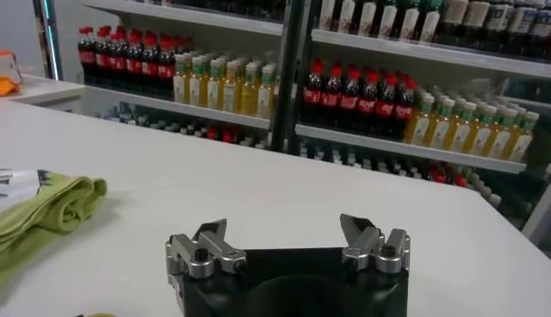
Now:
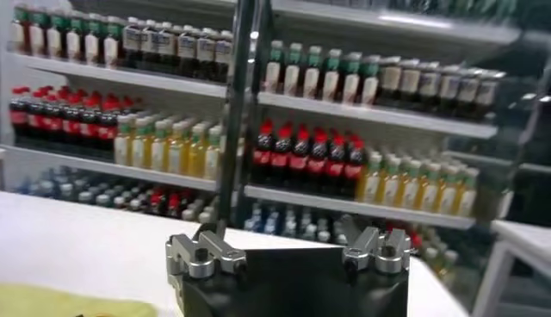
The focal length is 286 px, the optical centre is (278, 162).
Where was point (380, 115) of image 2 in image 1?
[437, 54]
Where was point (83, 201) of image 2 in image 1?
hidden
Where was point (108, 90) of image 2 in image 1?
[161, 29]
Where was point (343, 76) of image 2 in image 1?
[402, 10]
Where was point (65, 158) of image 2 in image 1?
[130, 95]
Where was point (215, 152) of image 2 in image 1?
[267, 90]
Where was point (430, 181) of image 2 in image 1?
[484, 124]
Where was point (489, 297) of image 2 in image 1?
[530, 237]
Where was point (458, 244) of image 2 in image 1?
[504, 188]
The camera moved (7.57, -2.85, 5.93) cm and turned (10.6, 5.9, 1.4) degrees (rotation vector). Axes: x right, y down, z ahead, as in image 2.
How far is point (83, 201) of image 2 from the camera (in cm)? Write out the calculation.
Match in image 1: hidden, so can't triangulate
Depth ≈ 116.1 cm
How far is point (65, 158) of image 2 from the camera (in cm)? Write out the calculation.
Match in image 1: (130, 95)
Lens distortion: small
Corrected for the turn = (130, 95) rotated by (-10.6, -5.9, -1.4) degrees = (94, 151)
Shift in x = 94 - 65 = 29 px
Pixels from centre = 94 - 278 = -184 px
Depth = (focal length × move right - pixels from centre × move ahead) / shift = (286 × 7.57 - (-184) × 5.93) / 29 = (2165.02 - (-1091.12)) / 29 = 3256.14 / 29 = 112.3 cm
